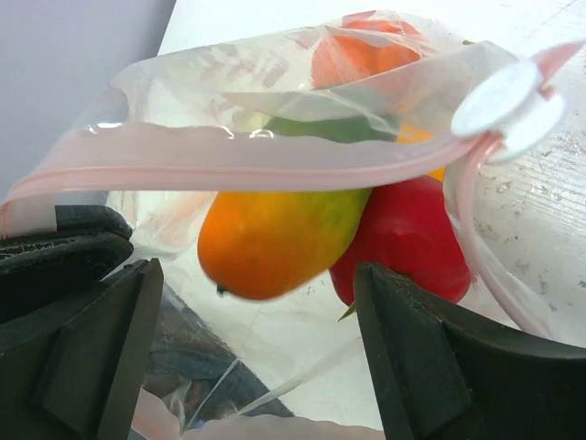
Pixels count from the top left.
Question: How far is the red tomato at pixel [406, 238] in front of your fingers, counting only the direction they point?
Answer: ~30 mm

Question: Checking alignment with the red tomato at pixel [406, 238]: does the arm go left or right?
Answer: right

